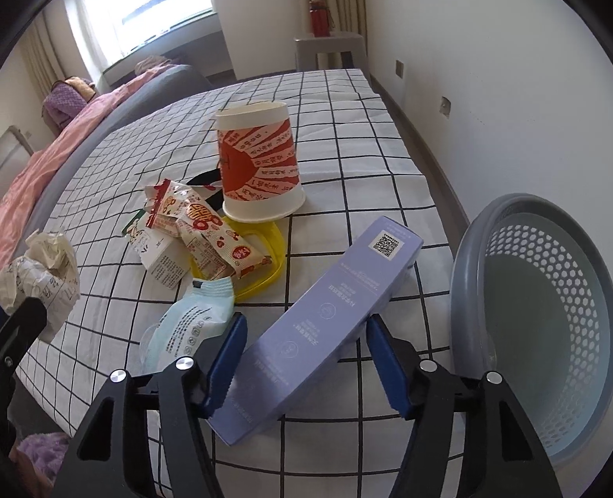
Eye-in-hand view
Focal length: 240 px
Query: Which is closest to the camera between the pale blue pouch at [193, 320] and the grey perforated basket at [463, 269]?
Result: the pale blue pouch
Query: For this image, determine the depth of the upturned red-and-white paper cup at [259, 162]. Give it in centimetres.
Result: 15.2 cm
Query: Need the closer of the long purple box at [345, 277] and the yellow lid at [267, 237] to the camera.
Result: the long purple box
Query: From where the camera is, is the spot at pixel [153, 257] the more distant one compared to the spot at pixel [433, 335]? Reply YES or NO.
Result: YES
Query: what is distance of the spot at pixel [193, 84] to the camera
Give it in centimetres.
Result: 84.5 cm
Query: Quick one: depth of the spot at pixel [481, 293] in centimetres?
Result: 11.8 cm
